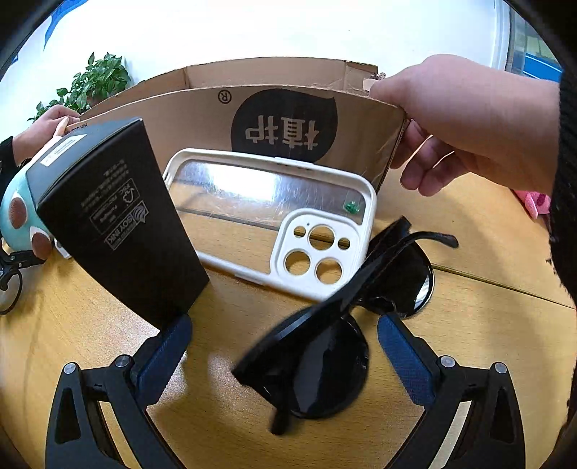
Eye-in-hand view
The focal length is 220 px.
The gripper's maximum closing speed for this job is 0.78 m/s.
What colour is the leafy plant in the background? The leafy plant is green.
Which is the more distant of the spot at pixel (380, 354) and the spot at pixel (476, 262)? the spot at pixel (476, 262)
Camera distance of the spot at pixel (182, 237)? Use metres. 0.094 metres
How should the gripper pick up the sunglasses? Grip them gently by the frame and avoid pressing on or scratching the lenses.
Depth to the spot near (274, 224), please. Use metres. 0.144 metres
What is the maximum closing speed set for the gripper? 0.78 m/s.
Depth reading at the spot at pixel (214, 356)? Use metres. 0.105 metres
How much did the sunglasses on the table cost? Can't tell from the photo.
